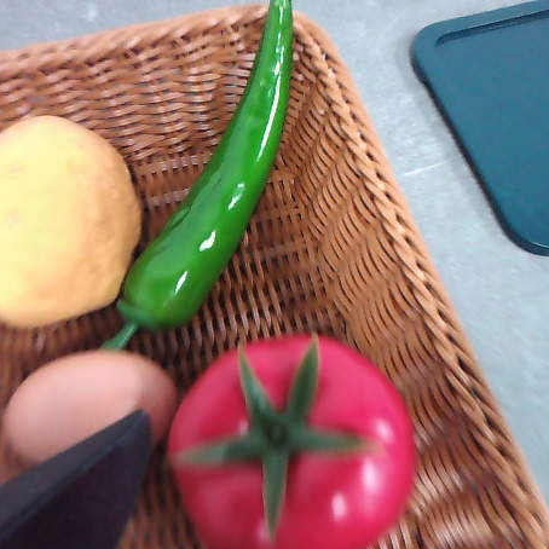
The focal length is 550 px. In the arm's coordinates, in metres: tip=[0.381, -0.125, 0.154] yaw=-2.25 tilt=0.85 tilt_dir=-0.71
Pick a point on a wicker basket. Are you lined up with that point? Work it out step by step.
Wicker basket: at (408, 304)
Spot straight below the gripper: (355, 464)
Gap right in the picture: about 0.021 m
Gap up in the picture: about 0.065 m
Picture right, in the arm's axes = (cos(yaw), sin(yaw)) = (cos(-2.25), sin(-2.25)) = (-0.628, -0.778)
Picture up, in the arm's axes = (-sin(yaw), cos(yaw)) = (0.778, -0.628)
Move = gap right * picture right + gap up * picture up = 0.021 * (-0.628, -0.778) + 0.065 * (0.778, -0.628) = (0.037, -0.057) m
Goal = tip + move = (0.381, -0.125) + (0.037, -0.057) = (0.418, -0.182) m
Distance to move = sqrt(0.037^2 + (-0.057)^2) = 0.068 m
Lined up (within 0.02 m)? 0.068 >= 0.02, so no
